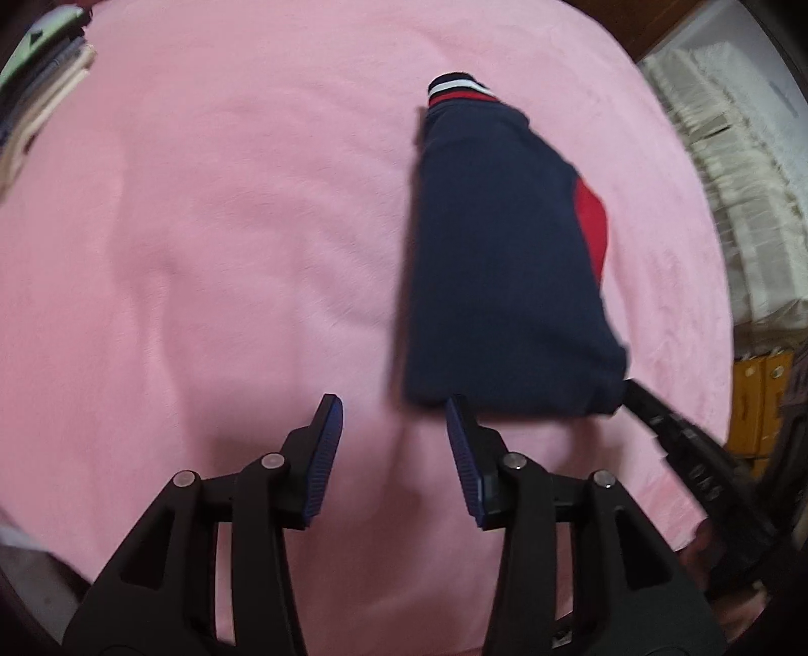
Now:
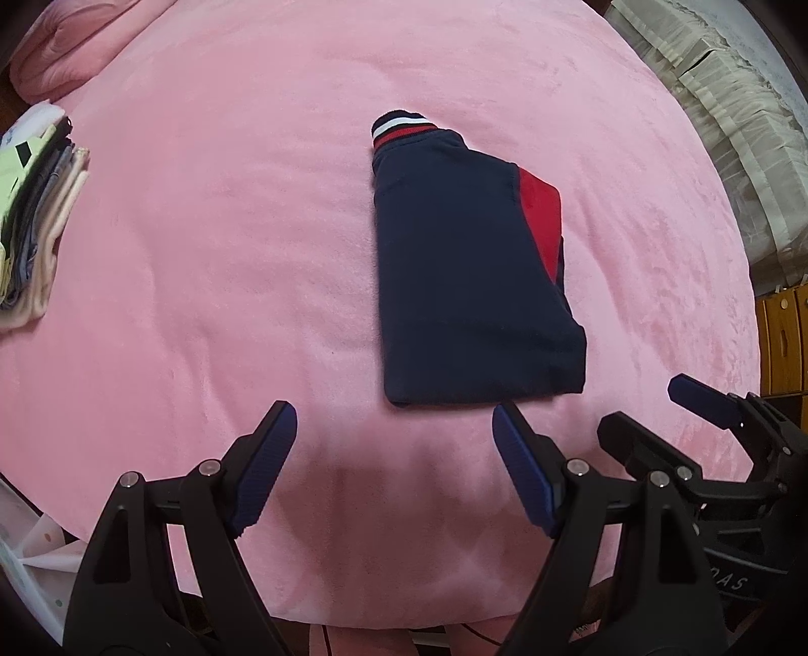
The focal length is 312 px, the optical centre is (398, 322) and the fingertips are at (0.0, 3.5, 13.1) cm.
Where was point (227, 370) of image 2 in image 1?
[188, 325]
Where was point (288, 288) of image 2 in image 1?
[292, 232]
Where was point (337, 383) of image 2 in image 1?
[335, 366]
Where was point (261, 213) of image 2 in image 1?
[279, 139]
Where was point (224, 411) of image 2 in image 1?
[172, 381]
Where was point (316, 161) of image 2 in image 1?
[357, 103]
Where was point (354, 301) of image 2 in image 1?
[374, 264]
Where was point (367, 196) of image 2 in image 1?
[407, 152]
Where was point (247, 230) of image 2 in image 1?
[256, 154]
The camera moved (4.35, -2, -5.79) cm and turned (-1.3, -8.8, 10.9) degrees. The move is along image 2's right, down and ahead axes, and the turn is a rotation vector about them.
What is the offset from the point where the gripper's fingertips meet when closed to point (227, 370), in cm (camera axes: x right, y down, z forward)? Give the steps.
Same point in image 1: (188, 325)
Lens distortion: too large to triangulate
Depth ~ 22.4 cm
Right of the camera ~ -13.9 cm
Down from the camera ~ 3.9 cm
From the fingertips = (right, down, depth) - fingertips = (-13.9, 3.9, 22.4) - (0.0, 3.5, 13.1) = (-13.9, 0.4, 9.3) cm
Between the fingers? no
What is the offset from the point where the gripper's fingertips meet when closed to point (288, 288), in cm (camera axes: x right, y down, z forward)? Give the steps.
Same point in image 1: (292, 232)
Lens distortion: small
With the camera's turn undone = (292, 232) rotated by (1.3, 8.8, -10.9) degrees = (328, 245)
Disparity in y = 245 - 288 = -43 px
Pixels from centre = 245 - 322 = -77 px
Depth = (focal length * move down - pixels from centre * move ahead) / disparity = (312 * (-2) - (-77) * (-5.79)) / (-43) = (-624 - 445.83) / (-43) = -1069.83 / (-43) = 24.9 cm
Right of the camera ~ -9.3 cm
Down from the camera ~ -2.8 cm
From the fingertips = (right, down, depth) - fingertips = (-9.3, -2.8, 24.9) - (0.0, 3.5, 13.1) = (-9.3, -6.3, 11.8) cm
Between the fingers? no
